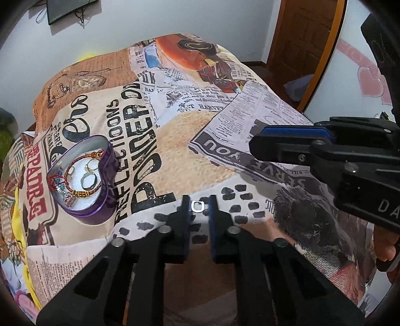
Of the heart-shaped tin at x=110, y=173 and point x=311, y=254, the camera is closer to point x=311, y=254.
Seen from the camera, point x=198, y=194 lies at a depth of 12.9 cm.
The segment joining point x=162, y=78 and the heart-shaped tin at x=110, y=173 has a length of 26.6 cm.
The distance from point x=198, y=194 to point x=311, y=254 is 11.0 cm.
